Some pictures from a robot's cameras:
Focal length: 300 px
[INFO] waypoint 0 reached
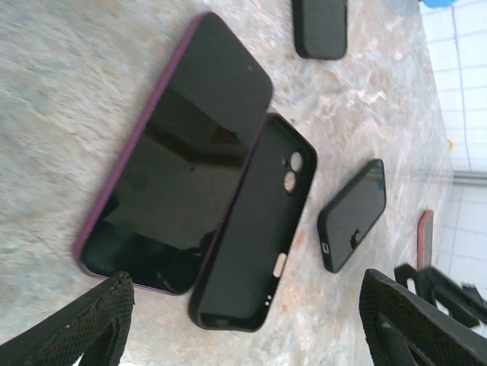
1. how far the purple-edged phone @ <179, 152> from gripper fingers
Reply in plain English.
From the end effector fingertips to the purple-edged phone @ <179, 152> it is 3.2 inches.
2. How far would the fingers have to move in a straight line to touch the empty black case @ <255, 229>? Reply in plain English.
From the end effector fingertips to the empty black case @ <255, 229> it is 4.6 inches.
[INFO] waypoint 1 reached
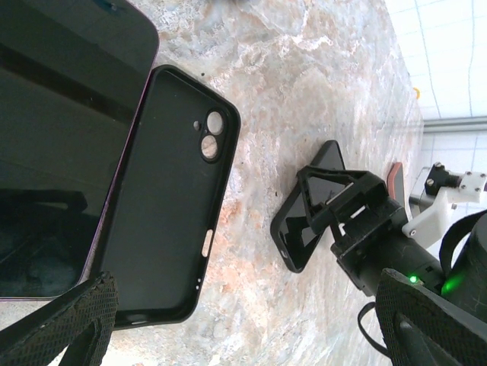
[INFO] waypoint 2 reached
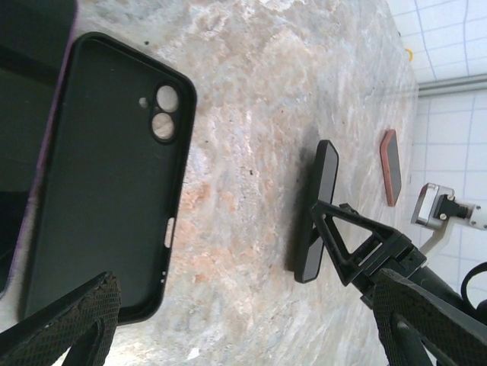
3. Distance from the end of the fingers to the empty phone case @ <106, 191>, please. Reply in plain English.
Measured at the fingertips, my distance to the empty phone case @ <106, 191> is 3.9 inches.
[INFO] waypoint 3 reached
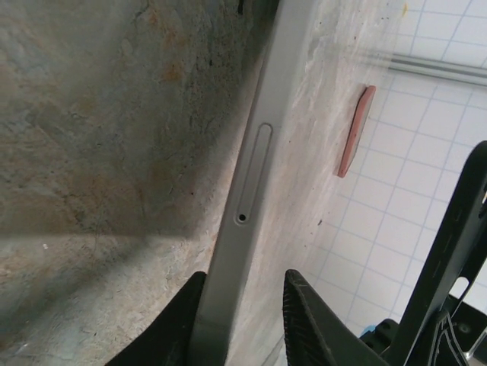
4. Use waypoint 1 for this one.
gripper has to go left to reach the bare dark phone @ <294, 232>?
Nope
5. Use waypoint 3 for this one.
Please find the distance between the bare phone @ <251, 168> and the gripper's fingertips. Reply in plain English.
The separation between the fingertips and the bare phone @ <251, 168> measures 1.7 inches.
